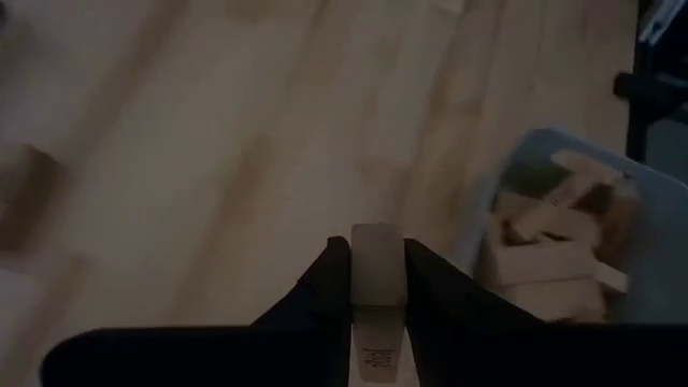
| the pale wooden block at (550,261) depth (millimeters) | 236 |
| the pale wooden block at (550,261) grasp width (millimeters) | 24 |
